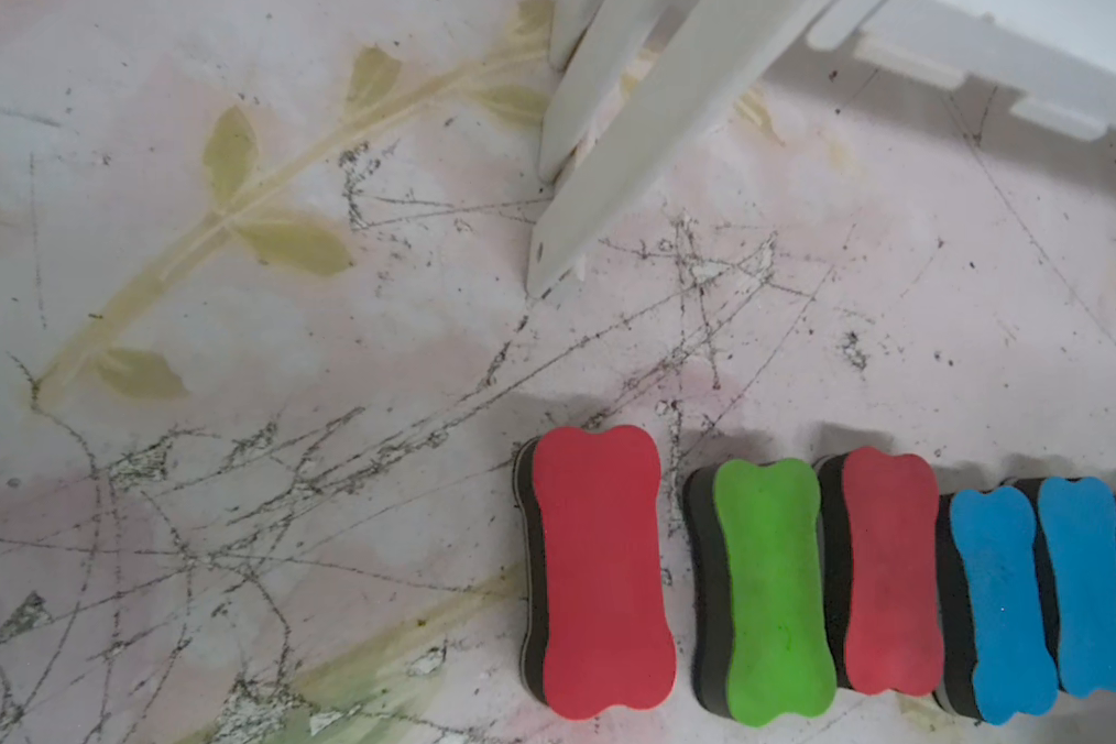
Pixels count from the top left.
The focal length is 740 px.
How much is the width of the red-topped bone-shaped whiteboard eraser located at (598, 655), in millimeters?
36 millimetres.

